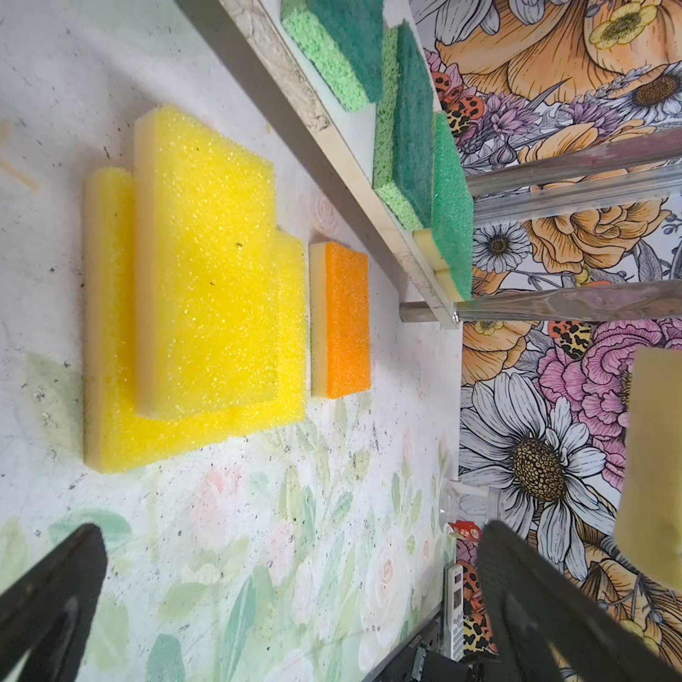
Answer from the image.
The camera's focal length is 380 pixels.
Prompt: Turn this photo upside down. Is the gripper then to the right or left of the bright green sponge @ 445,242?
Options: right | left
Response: right

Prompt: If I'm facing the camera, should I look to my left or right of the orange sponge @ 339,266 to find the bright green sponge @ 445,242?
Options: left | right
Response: left

